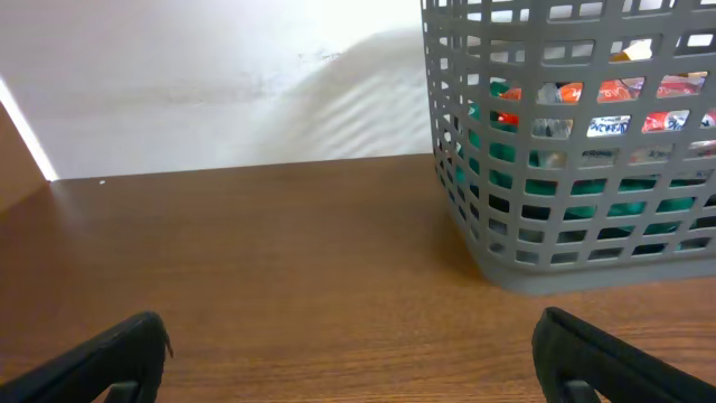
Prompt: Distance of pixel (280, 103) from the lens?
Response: 58.6 centimetres

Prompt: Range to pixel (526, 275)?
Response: 31.9 centimetres

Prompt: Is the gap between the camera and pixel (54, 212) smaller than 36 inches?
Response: yes

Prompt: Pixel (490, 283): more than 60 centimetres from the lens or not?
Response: no

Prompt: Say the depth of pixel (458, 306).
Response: 32.4 centimetres

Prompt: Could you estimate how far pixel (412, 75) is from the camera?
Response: 55.8 centimetres

